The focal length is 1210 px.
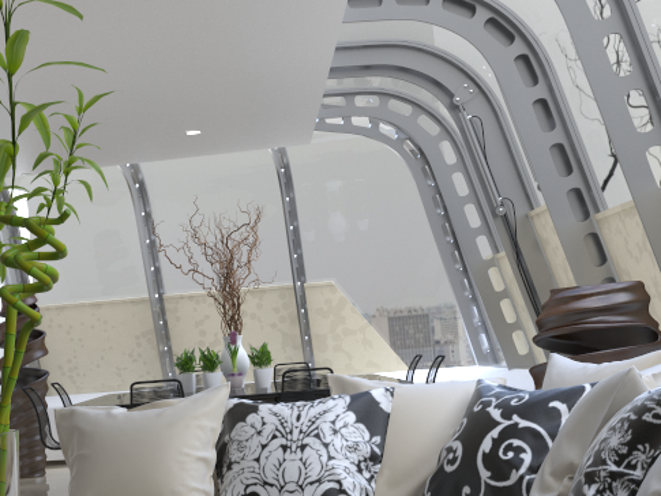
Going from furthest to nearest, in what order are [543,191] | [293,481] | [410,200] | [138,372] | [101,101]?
[138,372], [410,200], [101,101], [543,191], [293,481]

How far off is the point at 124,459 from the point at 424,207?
28.4 feet

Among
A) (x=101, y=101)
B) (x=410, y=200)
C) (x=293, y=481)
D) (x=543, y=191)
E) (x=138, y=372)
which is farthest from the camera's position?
(x=138, y=372)

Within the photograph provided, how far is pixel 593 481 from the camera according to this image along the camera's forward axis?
2.64m

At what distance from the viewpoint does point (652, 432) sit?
2576mm

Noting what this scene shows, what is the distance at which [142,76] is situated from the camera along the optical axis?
7.98 m

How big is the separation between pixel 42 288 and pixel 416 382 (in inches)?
397

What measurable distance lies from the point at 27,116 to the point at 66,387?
37.2 ft

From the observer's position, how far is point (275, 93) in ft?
28.9

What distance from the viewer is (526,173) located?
8.90 metres

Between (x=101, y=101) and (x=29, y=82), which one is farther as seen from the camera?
(x=101, y=101)

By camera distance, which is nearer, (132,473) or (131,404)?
(132,473)

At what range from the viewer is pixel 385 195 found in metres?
12.3

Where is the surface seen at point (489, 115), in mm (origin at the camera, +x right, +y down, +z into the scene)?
(1178, -978, 9027)

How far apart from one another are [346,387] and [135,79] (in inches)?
181

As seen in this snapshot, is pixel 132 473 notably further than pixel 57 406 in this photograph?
No

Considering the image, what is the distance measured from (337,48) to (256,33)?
1946mm

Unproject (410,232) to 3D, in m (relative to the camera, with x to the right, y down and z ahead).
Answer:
(0.82, -0.16, 12.36)

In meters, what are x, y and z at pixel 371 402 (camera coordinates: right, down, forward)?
(0.13, 0.48, 3.76)

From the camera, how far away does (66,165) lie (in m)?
2.22

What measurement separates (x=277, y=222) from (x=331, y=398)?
8.85 m

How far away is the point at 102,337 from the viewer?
13.1 m

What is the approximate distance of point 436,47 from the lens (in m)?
8.92
